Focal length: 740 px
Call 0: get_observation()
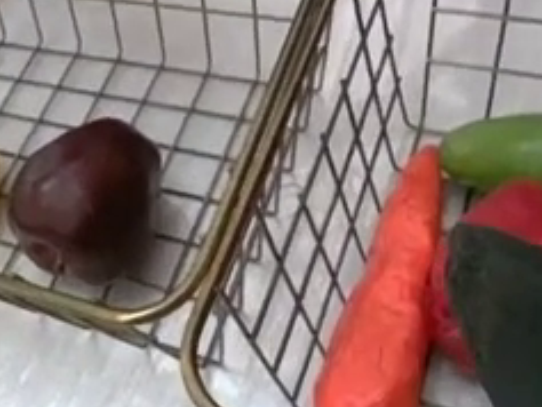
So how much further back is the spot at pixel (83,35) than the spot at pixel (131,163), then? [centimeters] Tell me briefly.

Approximately 12.3 centimeters.

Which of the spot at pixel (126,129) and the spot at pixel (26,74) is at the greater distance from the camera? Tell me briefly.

The spot at pixel (26,74).

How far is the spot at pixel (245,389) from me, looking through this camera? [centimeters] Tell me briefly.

Roughly 32.7 centimeters.

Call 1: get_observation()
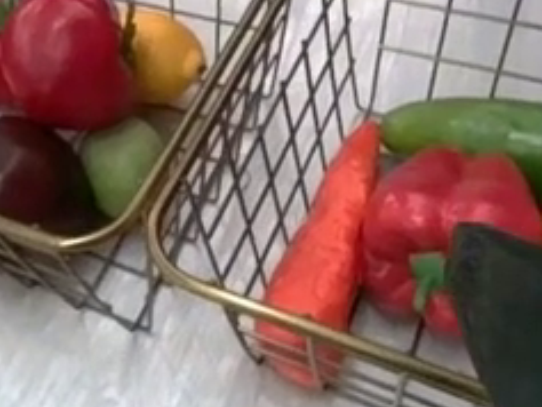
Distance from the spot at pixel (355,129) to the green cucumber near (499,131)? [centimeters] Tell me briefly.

Looks like 8.4 centimeters.

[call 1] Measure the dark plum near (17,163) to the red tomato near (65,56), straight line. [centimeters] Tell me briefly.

Approximately 5.4 centimeters.

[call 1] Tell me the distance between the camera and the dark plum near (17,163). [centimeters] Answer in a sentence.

That's 32.8 centimeters.

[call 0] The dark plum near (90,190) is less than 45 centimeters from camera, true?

yep

